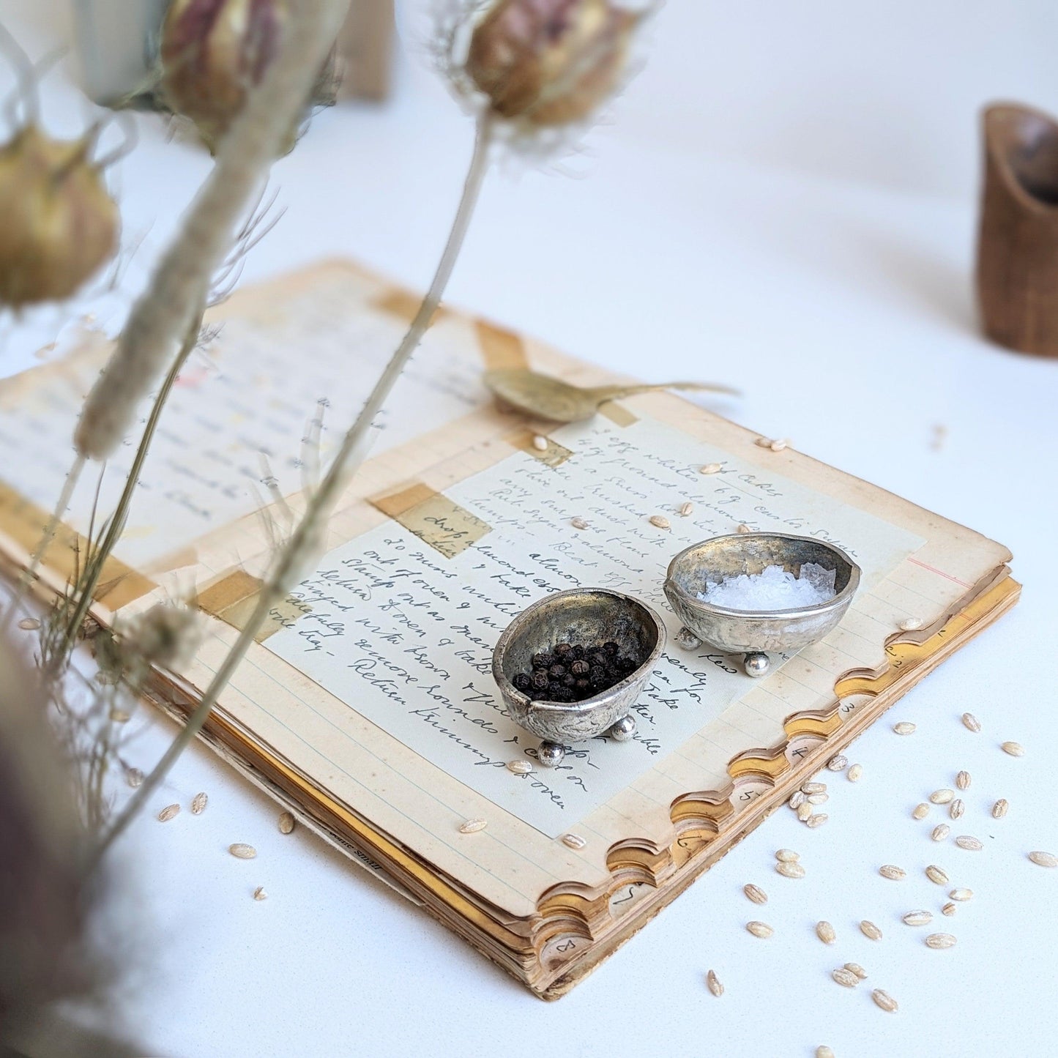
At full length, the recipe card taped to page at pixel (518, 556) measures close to 5.9 inches.
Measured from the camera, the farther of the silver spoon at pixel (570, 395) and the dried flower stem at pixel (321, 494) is the silver spoon.
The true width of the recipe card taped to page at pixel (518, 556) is 3.5 inches.
